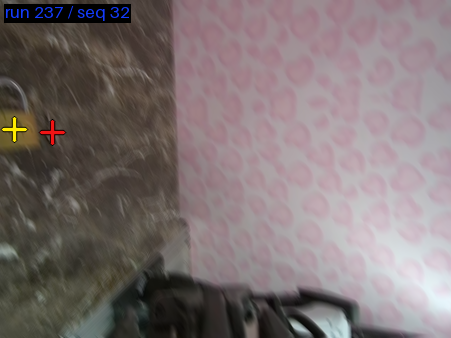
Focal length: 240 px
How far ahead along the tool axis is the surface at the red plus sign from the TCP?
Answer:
26.5 cm
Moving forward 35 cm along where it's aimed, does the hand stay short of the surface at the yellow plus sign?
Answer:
no
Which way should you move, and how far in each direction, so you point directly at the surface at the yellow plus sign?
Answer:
20.0 cm to the left; 1.9 cm up
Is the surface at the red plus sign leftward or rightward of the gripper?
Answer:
left
